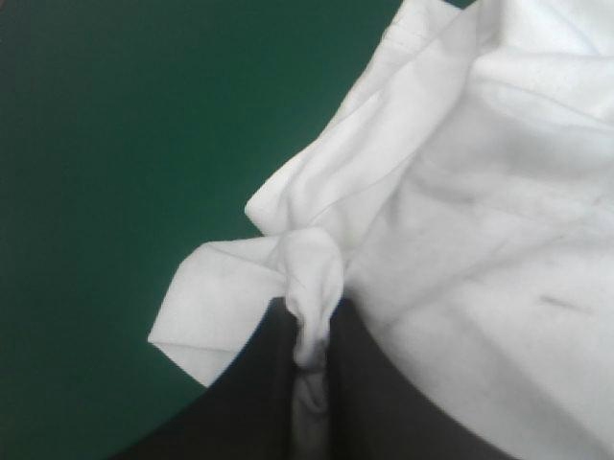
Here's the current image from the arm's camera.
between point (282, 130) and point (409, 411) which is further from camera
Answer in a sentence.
Checking point (282, 130) against point (409, 411), the farther from the camera turns out to be point (282, 130).

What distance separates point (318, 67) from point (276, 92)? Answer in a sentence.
Point (276, 92) lies at a distance from point (318, 67) of about 0.023 metres.

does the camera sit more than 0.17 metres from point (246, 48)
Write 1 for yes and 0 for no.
1

